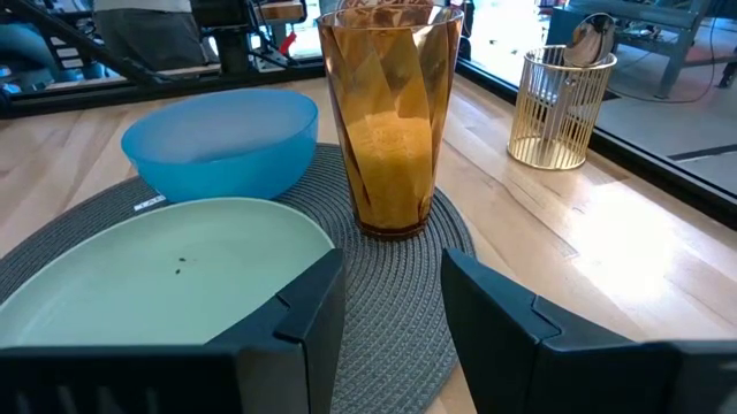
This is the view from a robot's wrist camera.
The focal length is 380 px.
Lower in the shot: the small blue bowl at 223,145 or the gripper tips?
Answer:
In the shot, the gripper tips appear lower than the small blue bowl at 223,145.
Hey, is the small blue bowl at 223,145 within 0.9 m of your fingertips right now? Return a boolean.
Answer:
true
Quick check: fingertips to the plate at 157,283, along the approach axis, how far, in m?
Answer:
0.133 m more.
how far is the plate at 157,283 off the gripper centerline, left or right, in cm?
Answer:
It comes to 16.2 cm to the left.
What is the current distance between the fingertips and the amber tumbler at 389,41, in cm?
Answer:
approx 14.4 cm
